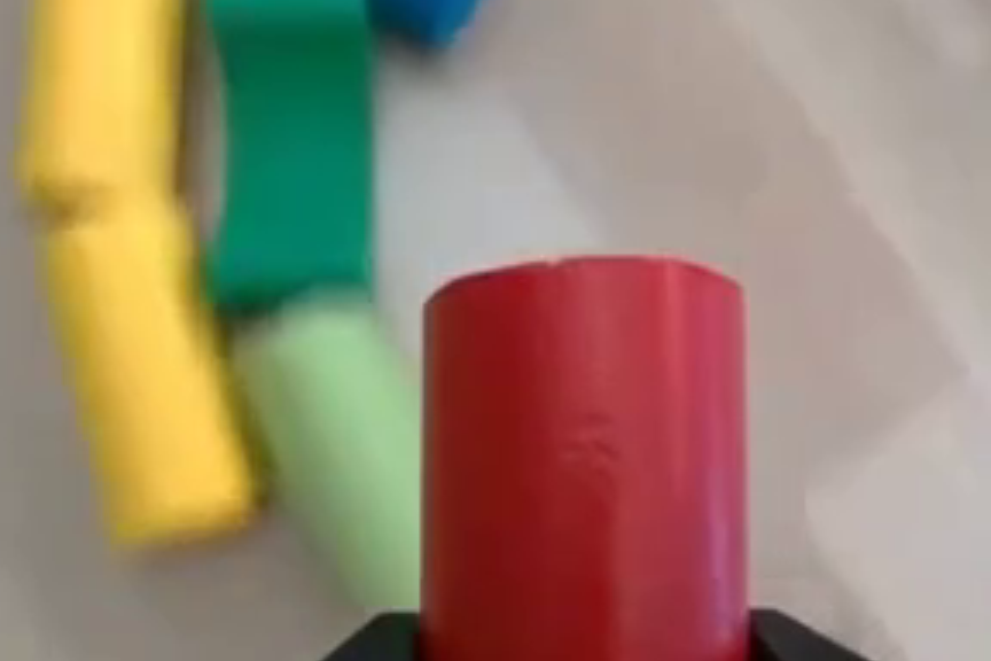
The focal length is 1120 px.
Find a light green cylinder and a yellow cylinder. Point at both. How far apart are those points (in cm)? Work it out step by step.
Light green cylinder: pixel (325, 376), depth ≈ 20.6 cm
Yellow cylinder: pixel (173, 469), depth ≈ 20.5 cm
Gap across the image ≈ 3.3 cm
Depth gap = 20.6 − 20.5 = 0.1 cm
Straight-line distance = √(gap across the image² + depth gap²) = √(3.3² + 0.1²) = 3.3 cm
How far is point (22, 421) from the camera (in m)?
0.23
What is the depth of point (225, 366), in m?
0.21
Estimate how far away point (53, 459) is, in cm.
23.4
